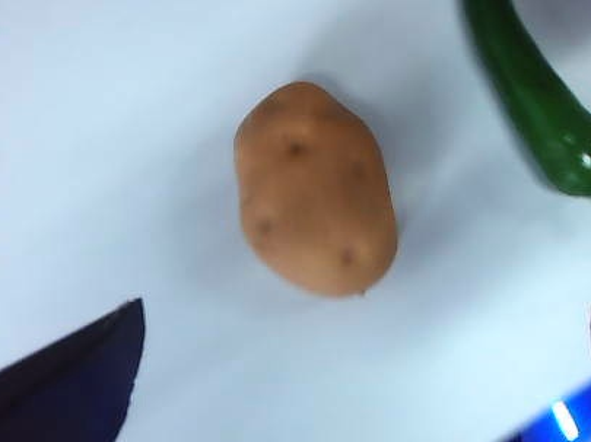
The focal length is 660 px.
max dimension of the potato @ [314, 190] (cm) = 9.1
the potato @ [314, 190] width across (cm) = 6.0
